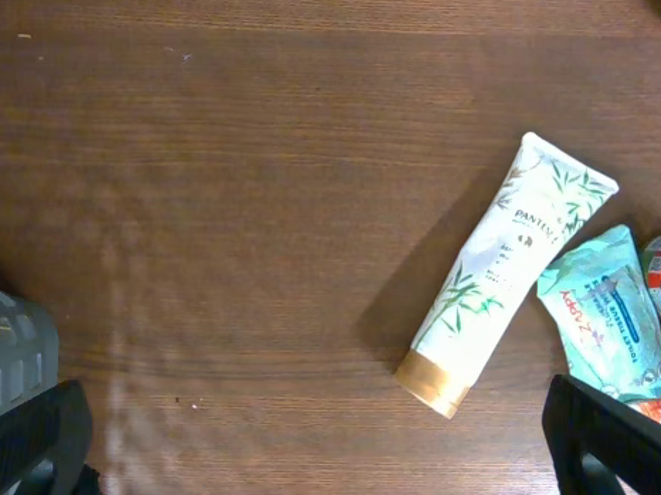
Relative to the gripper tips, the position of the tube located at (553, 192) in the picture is higher.
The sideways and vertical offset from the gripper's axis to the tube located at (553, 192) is 16.8 centimetres right and 4.2 centimetres down.
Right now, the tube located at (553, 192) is 29.8 centimetres from the gripper tips.
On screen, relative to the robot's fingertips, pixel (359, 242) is higher.
